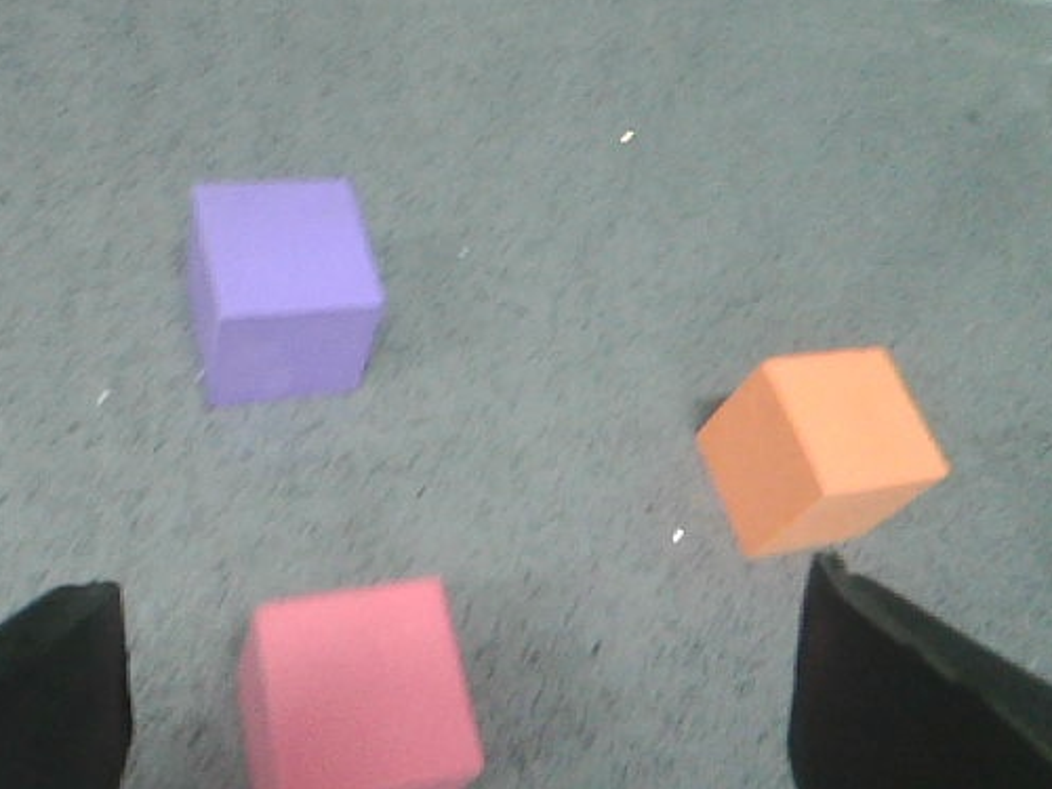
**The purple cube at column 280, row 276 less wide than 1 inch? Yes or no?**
No

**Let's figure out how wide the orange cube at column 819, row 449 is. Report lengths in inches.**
I'd estimate 3.3 inches.

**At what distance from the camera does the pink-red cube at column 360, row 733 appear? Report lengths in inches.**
It's 11.7 inches away.

